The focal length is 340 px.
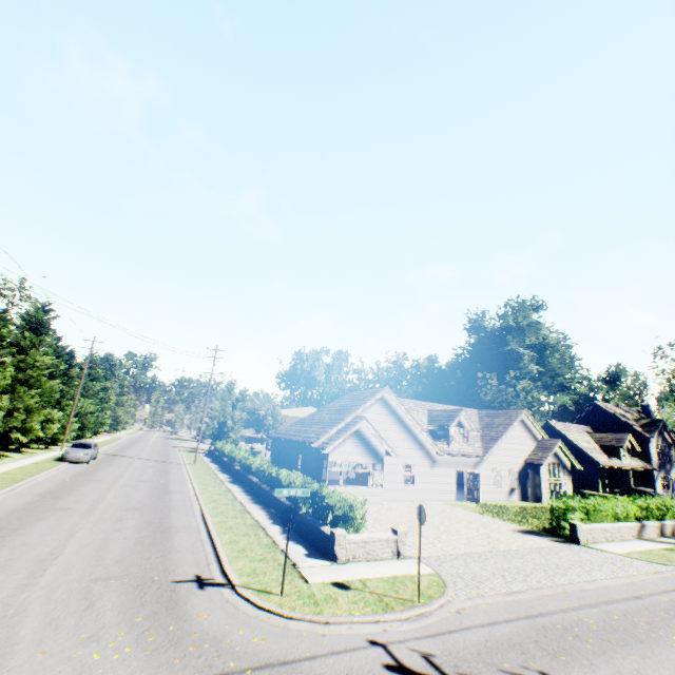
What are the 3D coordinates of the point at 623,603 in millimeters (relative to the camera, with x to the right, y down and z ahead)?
(8484, 7891, 10000)

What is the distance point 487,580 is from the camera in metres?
10.8

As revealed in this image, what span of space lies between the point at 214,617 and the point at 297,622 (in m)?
1.83

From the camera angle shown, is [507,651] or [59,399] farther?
[59,399]

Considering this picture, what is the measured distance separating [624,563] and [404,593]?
36.6 feet

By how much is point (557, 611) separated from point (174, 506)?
15.9 m

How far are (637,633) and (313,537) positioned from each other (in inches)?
370

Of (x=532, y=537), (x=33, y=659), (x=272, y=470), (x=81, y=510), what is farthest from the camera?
(x=272, y=470)

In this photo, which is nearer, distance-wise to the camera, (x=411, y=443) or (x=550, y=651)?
(x=550, y=651)

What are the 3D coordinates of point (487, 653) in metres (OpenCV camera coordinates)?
(3.13, 6.57, 7.02)

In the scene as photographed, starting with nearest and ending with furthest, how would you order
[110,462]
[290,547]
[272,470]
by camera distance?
[290,547] → [272,470] → [110,462]

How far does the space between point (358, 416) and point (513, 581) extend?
506 inches

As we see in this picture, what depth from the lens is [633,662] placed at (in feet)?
23.3

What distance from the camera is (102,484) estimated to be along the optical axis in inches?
797

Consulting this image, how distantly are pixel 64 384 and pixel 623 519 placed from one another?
1925 inches

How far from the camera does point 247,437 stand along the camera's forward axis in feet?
238

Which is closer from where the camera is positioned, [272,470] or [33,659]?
[33,659]

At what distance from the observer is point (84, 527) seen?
40.7ft

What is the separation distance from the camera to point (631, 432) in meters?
41.2

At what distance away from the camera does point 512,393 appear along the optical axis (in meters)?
64.7

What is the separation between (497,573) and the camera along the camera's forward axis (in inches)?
450

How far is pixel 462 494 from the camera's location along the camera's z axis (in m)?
29.8

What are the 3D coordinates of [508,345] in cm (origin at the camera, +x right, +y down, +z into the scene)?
(3450, 159, 6794)
